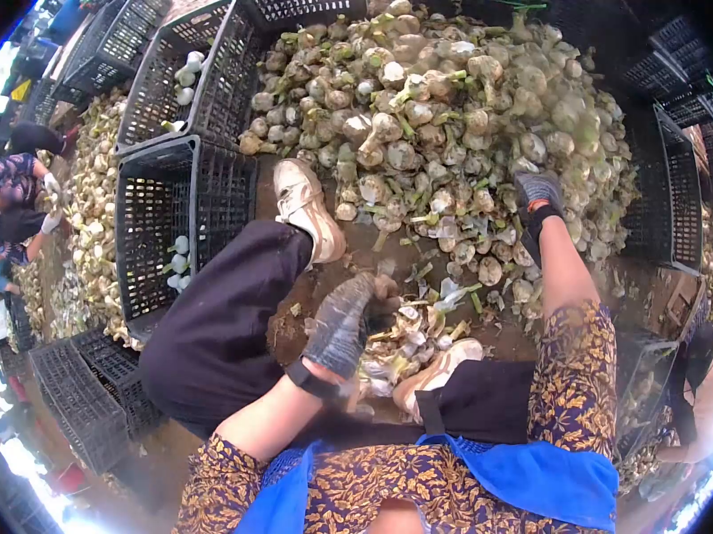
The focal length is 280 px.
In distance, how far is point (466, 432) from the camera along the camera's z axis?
0.334 metres

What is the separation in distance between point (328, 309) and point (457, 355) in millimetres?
400

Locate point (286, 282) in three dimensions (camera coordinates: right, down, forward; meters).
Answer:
(-0.115, 0.025, 0.445)

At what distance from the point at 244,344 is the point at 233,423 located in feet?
0.349

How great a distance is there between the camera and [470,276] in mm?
590

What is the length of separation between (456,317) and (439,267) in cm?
12.8

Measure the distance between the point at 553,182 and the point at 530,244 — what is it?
0.354ft

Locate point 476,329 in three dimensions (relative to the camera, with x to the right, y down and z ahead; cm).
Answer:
(28.9, 15.0, 60.6)

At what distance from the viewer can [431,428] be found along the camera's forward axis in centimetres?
33.8

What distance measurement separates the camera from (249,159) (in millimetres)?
584

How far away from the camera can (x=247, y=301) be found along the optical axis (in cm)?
35.7

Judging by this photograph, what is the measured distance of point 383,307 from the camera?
1.098ft

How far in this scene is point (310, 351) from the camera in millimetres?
276

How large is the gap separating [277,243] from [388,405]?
0.516 meters

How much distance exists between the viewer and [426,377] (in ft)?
1.825

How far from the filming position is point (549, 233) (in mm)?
286

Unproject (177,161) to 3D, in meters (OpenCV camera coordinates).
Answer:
(-0.423, -0.254, 0.518)

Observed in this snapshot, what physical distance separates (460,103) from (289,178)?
0.375 metres
